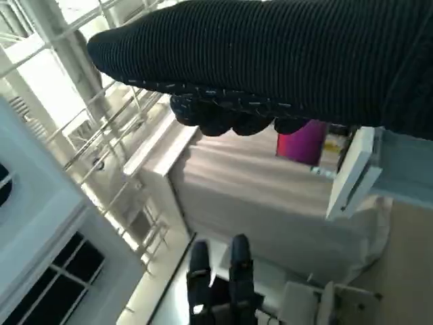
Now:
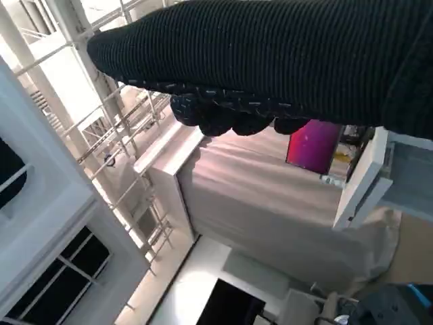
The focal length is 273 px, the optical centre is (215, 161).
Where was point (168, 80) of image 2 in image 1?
on the gripper
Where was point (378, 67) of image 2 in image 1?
on the gripper
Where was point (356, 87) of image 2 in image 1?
on the gripper
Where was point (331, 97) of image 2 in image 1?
on the gripper
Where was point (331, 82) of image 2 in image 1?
on the gripper
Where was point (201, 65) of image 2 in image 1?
on the gripper
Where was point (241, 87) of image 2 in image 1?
on the gripper
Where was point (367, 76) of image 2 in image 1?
on the gripper
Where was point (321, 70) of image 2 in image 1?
on the gripper
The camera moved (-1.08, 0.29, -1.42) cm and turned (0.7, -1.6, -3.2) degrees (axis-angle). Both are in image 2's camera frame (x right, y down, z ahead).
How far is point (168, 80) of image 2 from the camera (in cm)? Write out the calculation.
Same point in image 1: it moves with the camera, so can't triangulate
Depth by eye ~ 7.8 cm
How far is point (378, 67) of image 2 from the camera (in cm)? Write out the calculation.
Same point in image 1: it moves with the camera, so can't triangulate
Depth by eye ~ 5.5 cm
